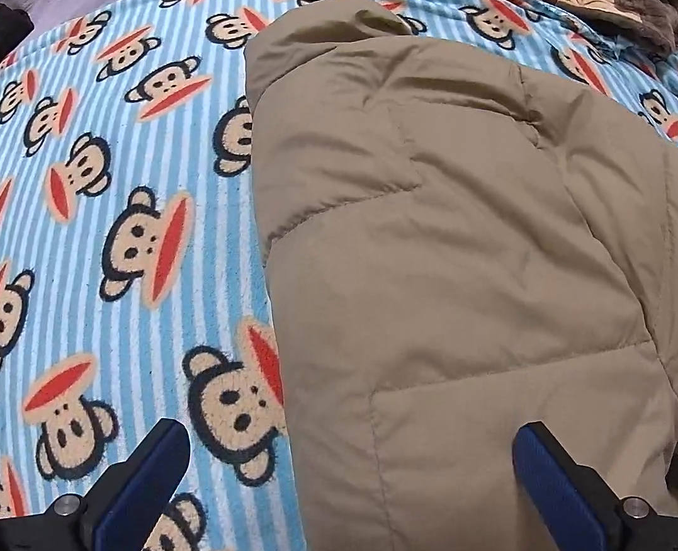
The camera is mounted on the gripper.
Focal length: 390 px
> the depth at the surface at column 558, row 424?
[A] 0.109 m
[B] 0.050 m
A
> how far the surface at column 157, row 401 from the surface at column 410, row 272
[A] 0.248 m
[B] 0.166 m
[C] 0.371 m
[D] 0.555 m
B
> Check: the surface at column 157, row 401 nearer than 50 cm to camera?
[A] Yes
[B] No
A
